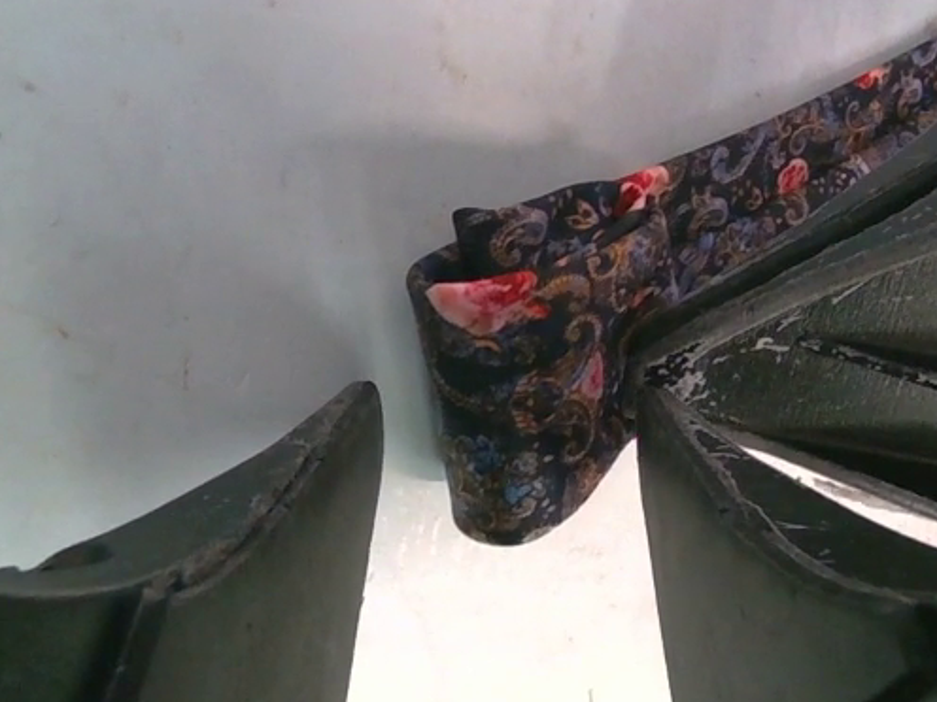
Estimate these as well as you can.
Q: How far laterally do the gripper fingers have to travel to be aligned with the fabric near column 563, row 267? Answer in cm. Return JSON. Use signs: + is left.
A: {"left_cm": -1.1}
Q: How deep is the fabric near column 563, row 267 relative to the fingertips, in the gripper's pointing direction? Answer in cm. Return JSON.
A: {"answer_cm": 1.1}
